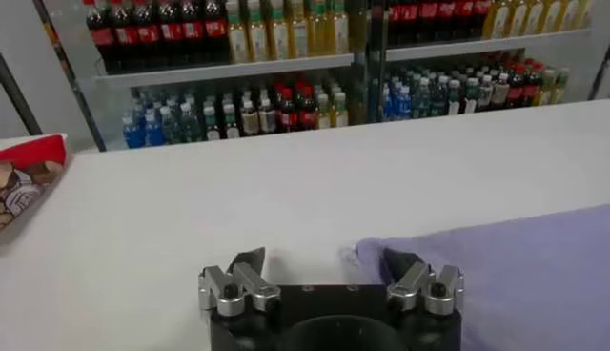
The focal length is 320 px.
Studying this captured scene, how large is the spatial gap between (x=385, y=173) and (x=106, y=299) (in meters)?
0.263

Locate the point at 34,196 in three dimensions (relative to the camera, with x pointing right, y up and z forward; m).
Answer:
(-0.265, -0.016, 0.305)

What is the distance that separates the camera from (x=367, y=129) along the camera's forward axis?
0.409 meters

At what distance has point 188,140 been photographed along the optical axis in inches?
47.66

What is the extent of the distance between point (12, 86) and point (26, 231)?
1781 millimetres

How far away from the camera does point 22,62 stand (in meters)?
1.504

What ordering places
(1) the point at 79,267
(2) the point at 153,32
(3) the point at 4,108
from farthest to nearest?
(3) the point at 4,108 → (2) the point at 153,32 → (1) the point at 79,267

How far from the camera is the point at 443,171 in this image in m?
0.324

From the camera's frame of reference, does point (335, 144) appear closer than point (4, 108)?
Yes

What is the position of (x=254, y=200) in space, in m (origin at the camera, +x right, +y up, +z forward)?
(-0.048, -0.019, 0.299)

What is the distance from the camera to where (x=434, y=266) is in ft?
0.731

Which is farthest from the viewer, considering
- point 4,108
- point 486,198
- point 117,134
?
point 4,108

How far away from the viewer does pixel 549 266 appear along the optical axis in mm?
216

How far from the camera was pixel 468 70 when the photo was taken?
138.0cm

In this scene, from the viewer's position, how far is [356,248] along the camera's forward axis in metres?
0.239

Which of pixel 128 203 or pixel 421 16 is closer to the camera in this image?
pixel 128 203

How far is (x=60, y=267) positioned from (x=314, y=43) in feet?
3.488

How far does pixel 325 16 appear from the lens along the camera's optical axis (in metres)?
1.089

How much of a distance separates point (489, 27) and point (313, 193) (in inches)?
50.52

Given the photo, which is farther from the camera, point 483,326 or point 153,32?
point 153,32

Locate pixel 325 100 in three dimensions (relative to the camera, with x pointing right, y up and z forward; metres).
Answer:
(0.078, 0.307, 1.212)

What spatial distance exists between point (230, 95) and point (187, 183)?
102.2cm

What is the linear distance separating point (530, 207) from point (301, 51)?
3.252 ft
